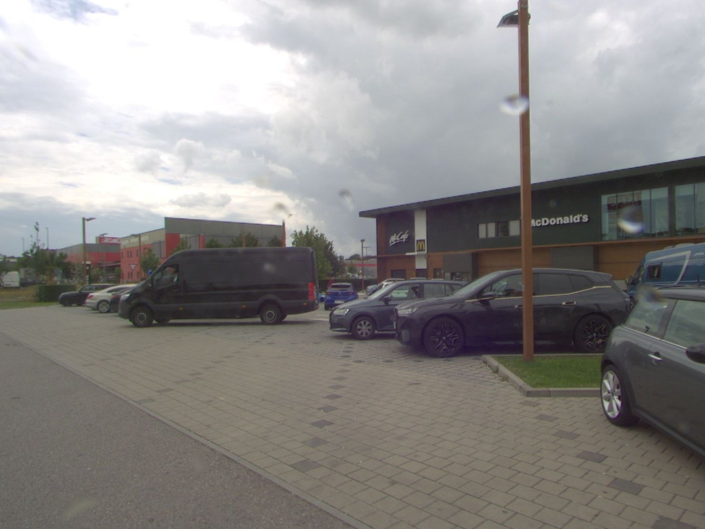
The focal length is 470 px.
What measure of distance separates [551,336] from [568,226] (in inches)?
1355

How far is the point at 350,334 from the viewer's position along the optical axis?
41.8 ft

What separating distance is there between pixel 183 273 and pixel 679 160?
33.7m

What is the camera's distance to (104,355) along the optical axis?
9.96 meters

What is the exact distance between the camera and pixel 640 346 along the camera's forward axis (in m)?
4.17

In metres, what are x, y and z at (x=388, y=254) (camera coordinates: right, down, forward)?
(4.40, -1.19, 55.83)

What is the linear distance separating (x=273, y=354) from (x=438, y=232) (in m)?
42.4

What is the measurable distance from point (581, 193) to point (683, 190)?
23.7ft

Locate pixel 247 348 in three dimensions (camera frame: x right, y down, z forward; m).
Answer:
(-2.33, 1.81, 10.50)

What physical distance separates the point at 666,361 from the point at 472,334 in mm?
5105

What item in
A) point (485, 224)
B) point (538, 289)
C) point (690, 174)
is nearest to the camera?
point (538, 289)

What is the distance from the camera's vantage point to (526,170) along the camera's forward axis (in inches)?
302

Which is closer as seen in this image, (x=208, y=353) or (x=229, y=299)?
(x=208, y=353)

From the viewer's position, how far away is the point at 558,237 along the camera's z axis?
4028 cm

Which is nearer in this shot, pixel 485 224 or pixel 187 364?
pixel 187 364

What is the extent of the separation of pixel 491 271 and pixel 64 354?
40286 mm

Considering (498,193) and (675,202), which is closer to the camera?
(675,202)

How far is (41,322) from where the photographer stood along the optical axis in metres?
18.5

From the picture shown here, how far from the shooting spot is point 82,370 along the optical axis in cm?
833

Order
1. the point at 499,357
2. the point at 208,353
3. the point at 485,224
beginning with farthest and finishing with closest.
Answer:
1. the point at 485,224
2. the point at 208,353
3. the point at 499,357

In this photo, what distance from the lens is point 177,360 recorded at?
9277mm

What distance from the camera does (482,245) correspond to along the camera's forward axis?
4608 cm

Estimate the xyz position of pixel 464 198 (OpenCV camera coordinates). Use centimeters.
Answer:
(1108, -623, 4570)
